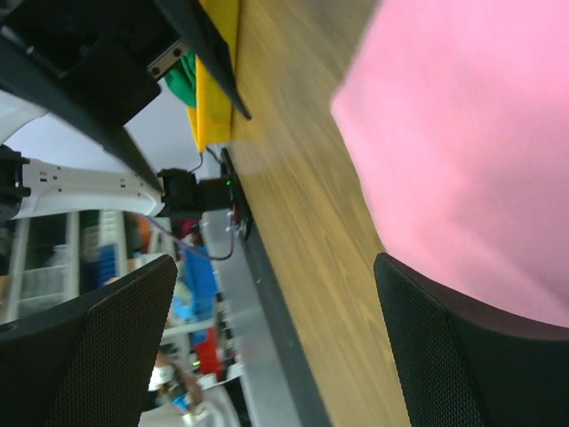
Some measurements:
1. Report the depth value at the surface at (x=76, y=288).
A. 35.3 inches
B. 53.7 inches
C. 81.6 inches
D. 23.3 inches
C. 81.6 inches
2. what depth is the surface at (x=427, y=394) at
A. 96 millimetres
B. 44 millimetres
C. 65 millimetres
A. 96 millimetres
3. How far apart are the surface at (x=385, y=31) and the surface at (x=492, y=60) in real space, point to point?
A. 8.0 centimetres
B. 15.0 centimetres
A. 8.0 centimetres
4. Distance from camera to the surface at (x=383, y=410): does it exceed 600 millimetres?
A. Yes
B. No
B. No
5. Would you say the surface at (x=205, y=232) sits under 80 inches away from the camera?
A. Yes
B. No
A. Yes
